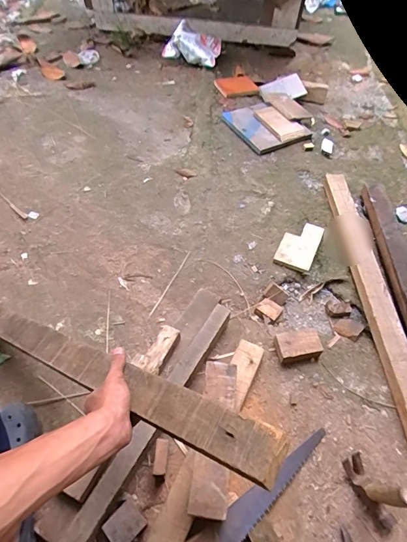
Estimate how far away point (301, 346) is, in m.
0.83
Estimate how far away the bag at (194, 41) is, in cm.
168.7
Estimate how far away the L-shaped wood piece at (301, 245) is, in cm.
105.7
